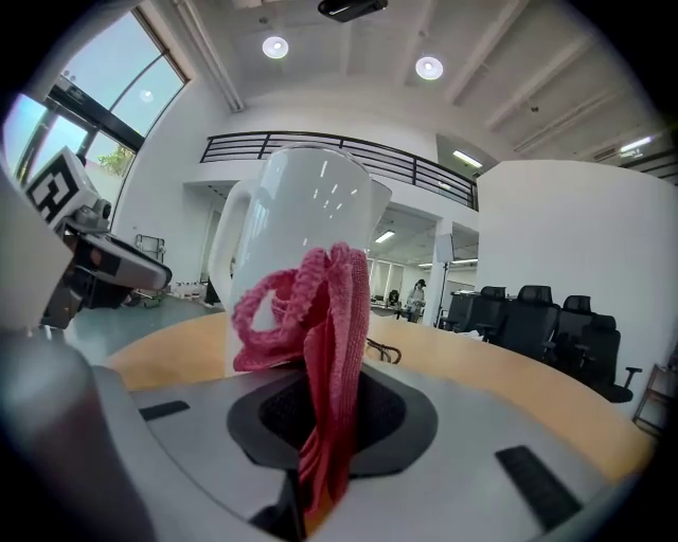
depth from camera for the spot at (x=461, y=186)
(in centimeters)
277.4
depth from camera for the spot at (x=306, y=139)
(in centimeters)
257.9
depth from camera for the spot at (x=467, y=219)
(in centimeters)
254.3
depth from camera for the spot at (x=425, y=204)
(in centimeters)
251.0
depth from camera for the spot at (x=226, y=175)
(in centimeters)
240.3
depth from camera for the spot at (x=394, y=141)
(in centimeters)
270.8
